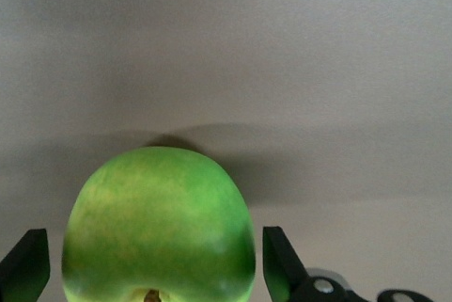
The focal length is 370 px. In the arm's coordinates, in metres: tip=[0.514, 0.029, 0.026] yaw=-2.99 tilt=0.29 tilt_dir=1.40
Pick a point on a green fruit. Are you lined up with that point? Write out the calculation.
Green fruit: at (159, 237)
Spot straight below the gripper: (155, 234)
Gap right in the image ≈ 0.007 m
Gap up in the image ≈ 0.024 m
Image right, in the arm's axes = (cos(yaw), sin(yaw)) = (cos(-2.99), sin(-2.99)) = (-0.989, -0.151)
Image up, in the arm's axes = (-sin(yaw), cos(yaw)) = (0.151, -0.989)
Move = gap right · image right + gap up · image up = 0.007 · (-0.989, -0.151) + 0.024 · (0.151, -0.989) = (-0.003, -0.025) m
New position = tip + move = (0.514, 0.029) + (-0.003, -0.025) = (0.511, 0.004) m
Distance to move = √((-0.003)² + (-0.025)²) = 0.025 m
Lined up (within 0.02 m)? 0.025 ≥ 0.02, so no
